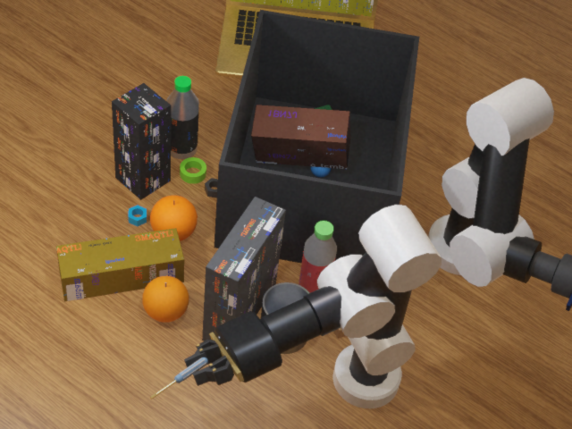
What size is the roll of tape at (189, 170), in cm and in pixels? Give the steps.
True size ≈ 4.8 cm
Endpoints: (180, 170), (206, 170)
Apparent size = 206 - 180 = 26 px
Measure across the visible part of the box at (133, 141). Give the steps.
True size ≈ 10.0 cm
Endpoints: (113, 141), (170, 141)
Apparent size = 170 - 113 = 57 px
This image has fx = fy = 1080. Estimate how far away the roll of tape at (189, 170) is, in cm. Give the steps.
Distance = focal length × true size / apparent size = 1080 × 4.8 / 26 = 199.4 cm
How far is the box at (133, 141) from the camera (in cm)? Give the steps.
Distance = focal length × true size / apparent size = 1080 × 10.0 / 57 = 189.5 cm
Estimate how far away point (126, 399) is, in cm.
171.1
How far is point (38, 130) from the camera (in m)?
2.064
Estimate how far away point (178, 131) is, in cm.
199.1
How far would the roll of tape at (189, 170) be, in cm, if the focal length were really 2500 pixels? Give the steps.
Distance = focal length × true size / apparent size = 2500 × 4.8 / 26 = 461.5 cm
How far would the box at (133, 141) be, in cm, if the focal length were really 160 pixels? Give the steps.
Distance = focal length × true size / apparent size = 160 × 10.0 / 57 = 28.1 cm
